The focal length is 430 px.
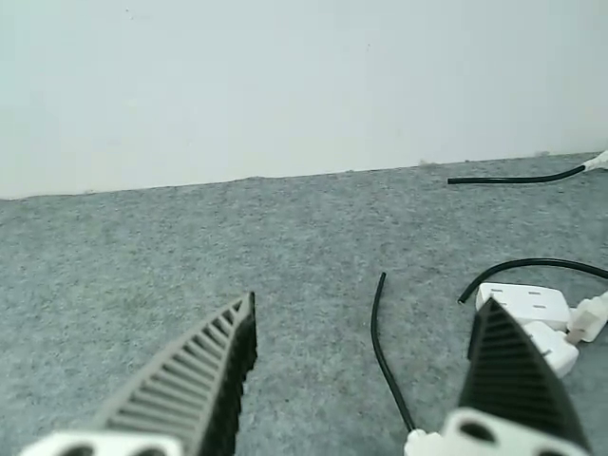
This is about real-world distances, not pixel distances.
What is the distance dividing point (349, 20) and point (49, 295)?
34.8 cm

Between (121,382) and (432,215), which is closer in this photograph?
(121,382)

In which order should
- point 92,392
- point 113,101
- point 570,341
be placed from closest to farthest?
point 570,341, point 92,392, point 113,101

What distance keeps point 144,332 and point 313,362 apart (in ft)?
0.41

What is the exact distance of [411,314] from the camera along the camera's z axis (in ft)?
0.95

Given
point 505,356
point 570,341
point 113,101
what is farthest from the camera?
point 113,101

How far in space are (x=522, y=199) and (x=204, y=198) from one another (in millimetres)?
310

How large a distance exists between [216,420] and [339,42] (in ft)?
1.27

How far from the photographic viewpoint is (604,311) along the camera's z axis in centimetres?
23.7

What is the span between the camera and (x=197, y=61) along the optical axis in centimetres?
41.5

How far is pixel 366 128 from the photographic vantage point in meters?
0.45

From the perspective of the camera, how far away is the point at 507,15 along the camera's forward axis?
0.39 meters

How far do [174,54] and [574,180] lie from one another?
40.1 cm

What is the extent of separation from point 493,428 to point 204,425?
0.05m

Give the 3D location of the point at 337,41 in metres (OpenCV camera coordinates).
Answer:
(0.033, -0.174, 0.401)

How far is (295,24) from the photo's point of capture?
394 millimetres

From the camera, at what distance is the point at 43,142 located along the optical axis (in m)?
0.46

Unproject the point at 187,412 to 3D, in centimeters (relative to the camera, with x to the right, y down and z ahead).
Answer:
(-2.1, 3.4, 8.0)

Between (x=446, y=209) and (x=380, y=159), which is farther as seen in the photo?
(x=380, y=159)

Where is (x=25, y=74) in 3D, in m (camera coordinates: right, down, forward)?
(-0.274, -0.152, 0.424)

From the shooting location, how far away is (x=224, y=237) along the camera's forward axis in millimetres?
389

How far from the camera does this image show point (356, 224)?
386 millimetres
